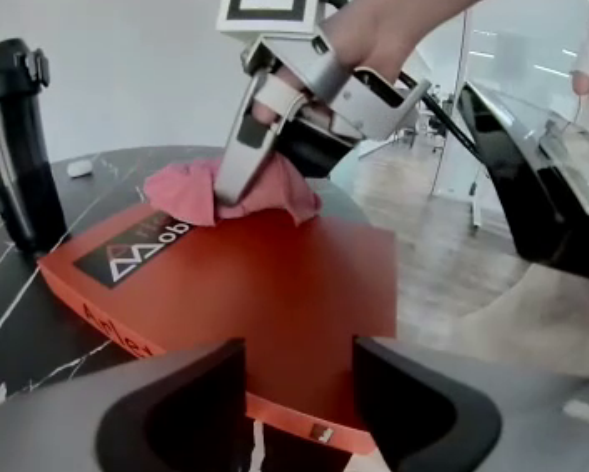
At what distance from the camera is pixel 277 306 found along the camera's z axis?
0.142 m

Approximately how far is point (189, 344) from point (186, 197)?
4.81 inches

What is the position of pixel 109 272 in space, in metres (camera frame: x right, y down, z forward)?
(-0.127, 0.027, 0.151)

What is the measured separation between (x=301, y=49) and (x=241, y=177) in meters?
0.100

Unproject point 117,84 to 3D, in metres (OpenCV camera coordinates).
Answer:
(-0.526, -0.438, 0.577)

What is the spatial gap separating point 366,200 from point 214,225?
2049 mm

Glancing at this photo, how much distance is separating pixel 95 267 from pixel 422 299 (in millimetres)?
1335

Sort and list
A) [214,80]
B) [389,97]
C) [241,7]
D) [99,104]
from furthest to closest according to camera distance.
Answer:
[214,80], [99,104], [389,97], [241,7]

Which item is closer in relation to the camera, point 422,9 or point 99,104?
point 422,9

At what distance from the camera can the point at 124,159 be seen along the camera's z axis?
0.496 m

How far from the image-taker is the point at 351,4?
0.131m

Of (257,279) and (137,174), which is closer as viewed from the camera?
(257,279)

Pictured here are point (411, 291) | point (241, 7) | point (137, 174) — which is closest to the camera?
point (241, 7)

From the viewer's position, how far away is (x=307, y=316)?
0.136 meters

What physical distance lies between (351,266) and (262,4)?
0.607ft

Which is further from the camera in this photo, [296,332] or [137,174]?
[137,174]

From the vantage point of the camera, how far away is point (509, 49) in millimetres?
1473

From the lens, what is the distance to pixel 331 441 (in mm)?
98

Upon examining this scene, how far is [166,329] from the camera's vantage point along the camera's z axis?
121 mm

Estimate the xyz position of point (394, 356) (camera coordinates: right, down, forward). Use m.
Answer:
(0.039, 0.048, 0.090)

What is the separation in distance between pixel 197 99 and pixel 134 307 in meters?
0.900

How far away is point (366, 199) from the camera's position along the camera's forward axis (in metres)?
2.152

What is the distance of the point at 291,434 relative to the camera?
4.21 inches
